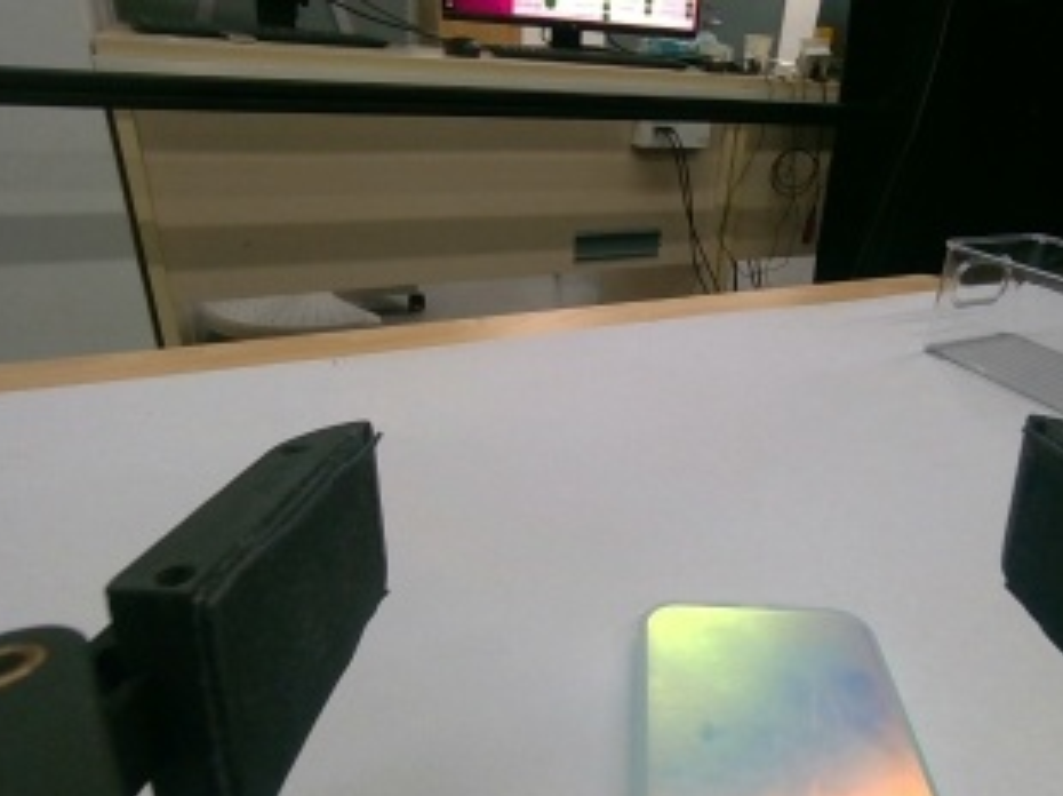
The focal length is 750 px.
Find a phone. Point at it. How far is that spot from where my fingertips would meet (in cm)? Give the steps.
Where the fingertips would meet: at (681, 460), depth ≈ 11.4 cm
Phone: at (776, 746), depth ≈ 20.3 cm
Forward = object depth − fingertip depth = 20.3 − 11.4 = 8.9 cm
Right of the fingertips ≈ 3.4 cm
Down from the fingertips ≈ 8.4 cm
Straight-line distance = √(forward² + right² + down²) = √(8.9² + 3.4² + 8.4²) = 12.7 cm
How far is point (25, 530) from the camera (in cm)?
26.1
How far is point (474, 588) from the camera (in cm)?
25.3
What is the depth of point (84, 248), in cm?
116.8
